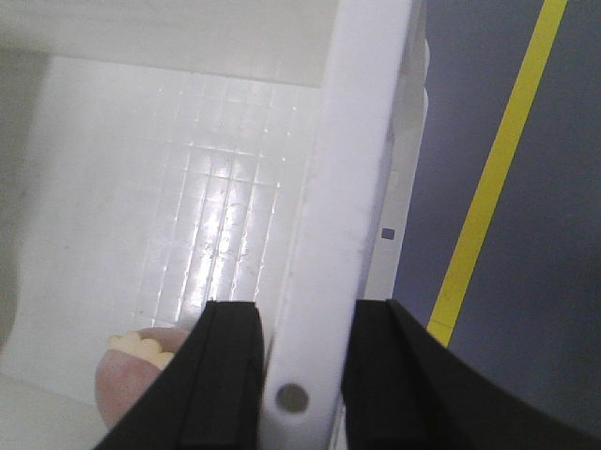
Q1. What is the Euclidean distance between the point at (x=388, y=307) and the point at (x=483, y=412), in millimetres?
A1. 37

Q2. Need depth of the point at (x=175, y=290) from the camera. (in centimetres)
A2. 33.3

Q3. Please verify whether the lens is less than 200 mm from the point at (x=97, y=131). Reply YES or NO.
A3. NO

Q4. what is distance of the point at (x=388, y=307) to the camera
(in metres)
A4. 0.104

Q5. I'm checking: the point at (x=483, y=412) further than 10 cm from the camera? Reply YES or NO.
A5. NO

